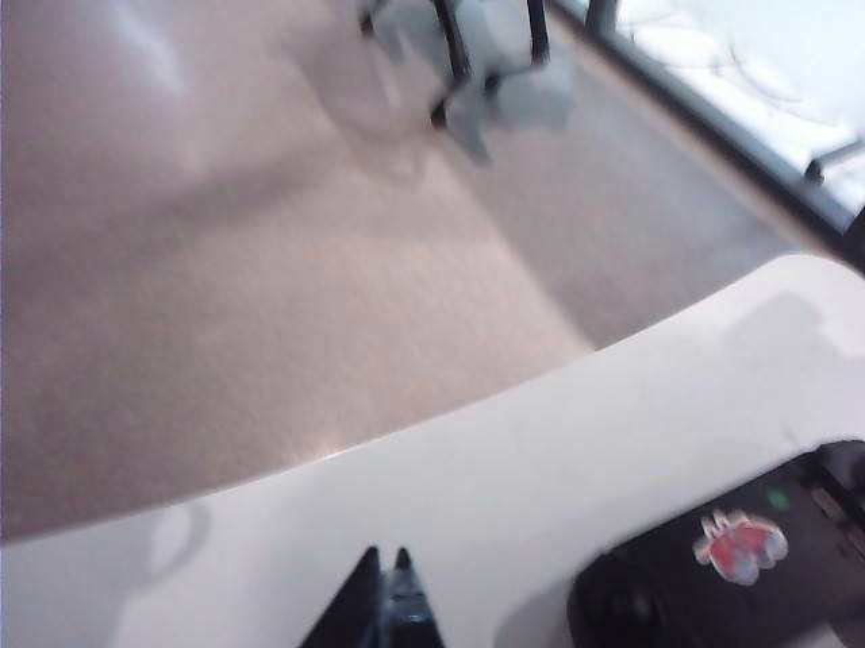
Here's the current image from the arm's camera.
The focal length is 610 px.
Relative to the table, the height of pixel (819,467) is 34 mm.
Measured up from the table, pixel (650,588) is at 34 mm.
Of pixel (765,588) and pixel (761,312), pixel (761,312) is lower.
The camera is 355 mm above the table.
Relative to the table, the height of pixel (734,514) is 28 mm.
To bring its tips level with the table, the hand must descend 256 mm.
